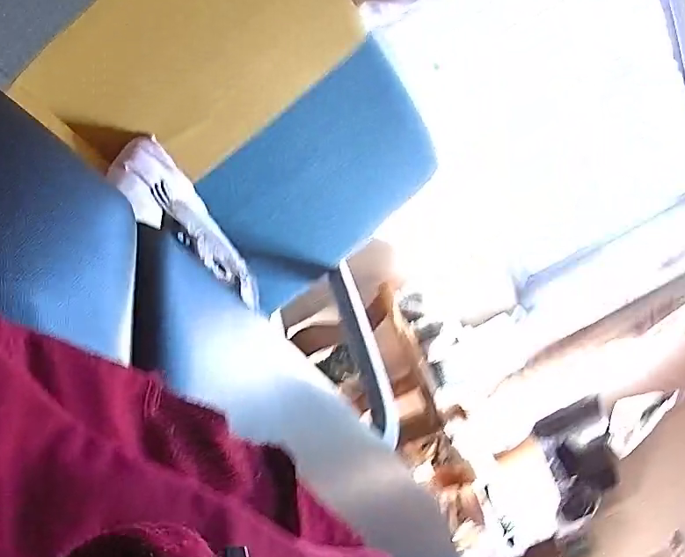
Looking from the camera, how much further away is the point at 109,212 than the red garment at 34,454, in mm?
194 millimetres.
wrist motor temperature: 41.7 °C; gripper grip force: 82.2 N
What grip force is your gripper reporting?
My gripper is reporting a grip force of 82.2 N.
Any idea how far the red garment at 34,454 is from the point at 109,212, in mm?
232 millimetres.
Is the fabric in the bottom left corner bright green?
No, that fabric is dark red.
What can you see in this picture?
I see a tilted, blurry view of padded seating in blue and yellow with dark red fabric in front, a small pale packet on the seat, and a bright window above a cluttered area behind.
